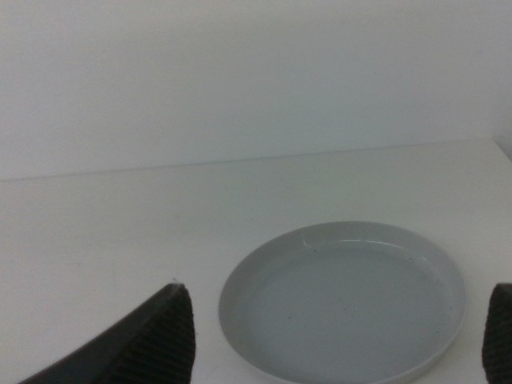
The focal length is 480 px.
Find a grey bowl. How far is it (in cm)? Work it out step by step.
Location: (342, 300)
Edge pixels: (220, 302), (465, 302)
Size in the image = 465 - 220 = 245 px
True size ≈ 18.1 cm
Depth = focal length · true size / size in the image = 480 · 18.1 / 245 = 35.5 cm
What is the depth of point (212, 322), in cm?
37.1
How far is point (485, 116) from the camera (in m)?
0.625
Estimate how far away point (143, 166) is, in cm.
66.0
